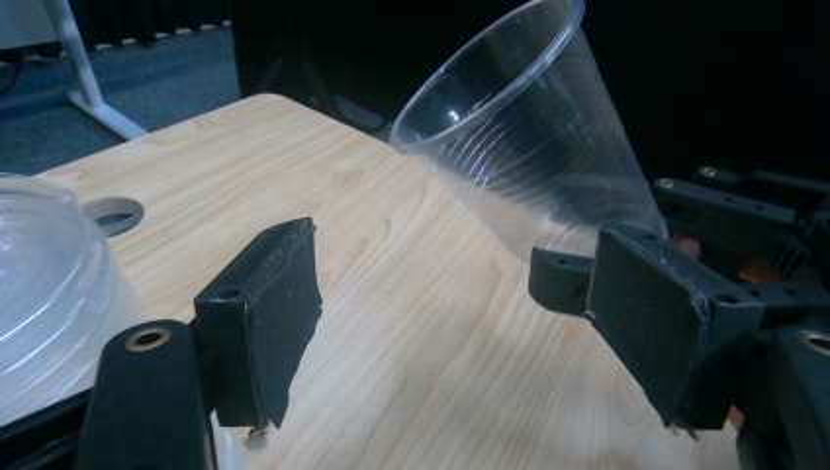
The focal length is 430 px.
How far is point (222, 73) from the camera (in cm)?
181.8
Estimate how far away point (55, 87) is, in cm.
154.7
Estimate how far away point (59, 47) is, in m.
1.638
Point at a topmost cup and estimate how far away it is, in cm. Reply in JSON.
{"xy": [511, 124], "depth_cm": 11.9}
